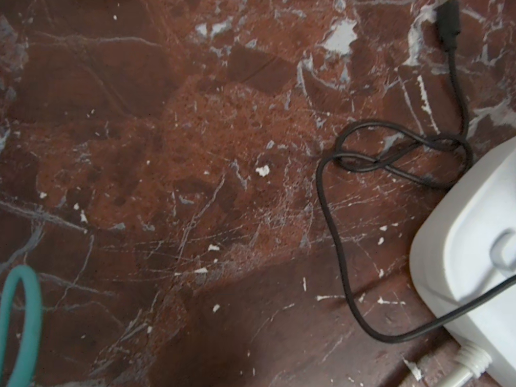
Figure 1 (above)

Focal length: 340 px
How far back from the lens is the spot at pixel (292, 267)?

Its depth is about 161 millimetres.

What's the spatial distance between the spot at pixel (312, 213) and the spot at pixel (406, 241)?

Looks like 49 millimetres.

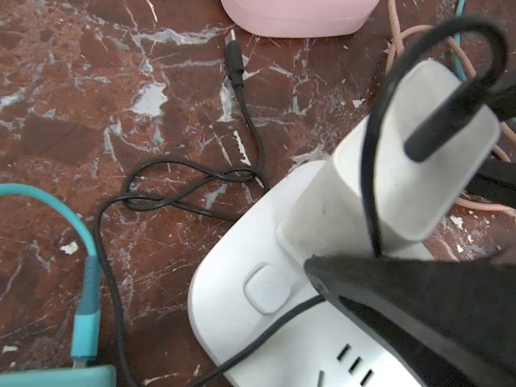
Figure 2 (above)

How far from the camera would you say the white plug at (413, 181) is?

About 92 millimetres from the camera.

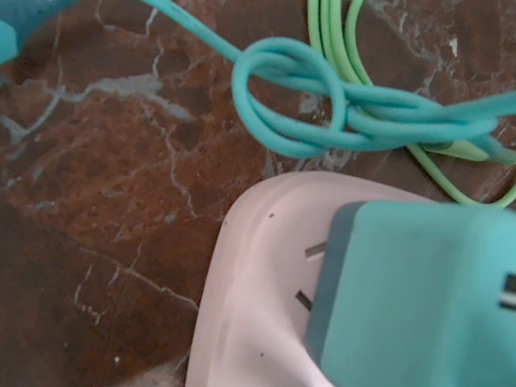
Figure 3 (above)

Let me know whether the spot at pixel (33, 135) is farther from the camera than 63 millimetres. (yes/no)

Yes.

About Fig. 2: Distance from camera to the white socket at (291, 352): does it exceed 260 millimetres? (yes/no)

No.

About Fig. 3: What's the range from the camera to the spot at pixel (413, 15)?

The spot at pixel (413, 15) sits about 141 millimetres away.

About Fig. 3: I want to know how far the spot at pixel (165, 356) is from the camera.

Maybe 108 millimetres.

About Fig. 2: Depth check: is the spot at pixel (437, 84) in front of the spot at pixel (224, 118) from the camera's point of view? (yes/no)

Yes.

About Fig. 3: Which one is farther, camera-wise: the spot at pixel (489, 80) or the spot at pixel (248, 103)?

The spot at pixel (489, 80) sits farther back.

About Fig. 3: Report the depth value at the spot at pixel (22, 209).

96 millimetres, roughly.

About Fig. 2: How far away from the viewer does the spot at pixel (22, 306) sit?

Looks like 133 millimetres.

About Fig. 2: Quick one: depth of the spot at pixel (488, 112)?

I'd estimate 104 millimetres.

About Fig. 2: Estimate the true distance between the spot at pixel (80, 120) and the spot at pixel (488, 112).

My estimate is 163 millimetres.

